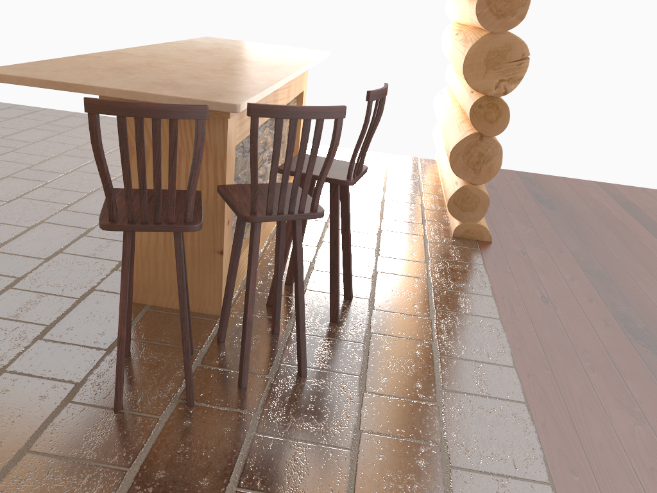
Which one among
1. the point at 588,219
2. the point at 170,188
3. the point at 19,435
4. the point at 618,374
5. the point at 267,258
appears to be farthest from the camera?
the point at 588,219

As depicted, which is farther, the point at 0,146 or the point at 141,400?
the point at 0,146

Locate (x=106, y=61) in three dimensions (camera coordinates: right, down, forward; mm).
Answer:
(-1237, -1033, 3176)

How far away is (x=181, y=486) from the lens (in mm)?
2107

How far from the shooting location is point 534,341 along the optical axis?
3.33 meters

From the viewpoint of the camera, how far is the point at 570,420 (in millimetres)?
2693

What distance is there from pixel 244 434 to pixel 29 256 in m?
2.13

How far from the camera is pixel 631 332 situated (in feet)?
11.6

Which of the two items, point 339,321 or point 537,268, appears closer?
point 339,321

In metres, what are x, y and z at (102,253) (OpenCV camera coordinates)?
(-1.50, 0.05, 3.79)

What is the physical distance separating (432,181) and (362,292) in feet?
9.45

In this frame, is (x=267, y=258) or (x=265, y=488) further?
(x=267, y=258)

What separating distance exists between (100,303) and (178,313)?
17.7 inches

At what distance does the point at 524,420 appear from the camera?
8.72 ft

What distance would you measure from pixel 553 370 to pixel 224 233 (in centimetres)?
192

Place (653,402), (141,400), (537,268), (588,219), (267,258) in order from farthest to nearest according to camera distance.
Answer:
1. (588,219)
2. (537,268)
3. (267,258)
4. (653,402)
5. (141,400)

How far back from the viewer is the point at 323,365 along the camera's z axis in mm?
2892

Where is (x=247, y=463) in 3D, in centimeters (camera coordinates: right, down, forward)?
(-32, 85, 224)

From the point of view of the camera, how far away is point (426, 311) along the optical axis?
11.6 feet

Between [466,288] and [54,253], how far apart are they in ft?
9.01

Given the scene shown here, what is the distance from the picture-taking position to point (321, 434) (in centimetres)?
243

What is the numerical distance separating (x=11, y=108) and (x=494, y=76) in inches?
244

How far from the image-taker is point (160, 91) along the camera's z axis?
249 cm
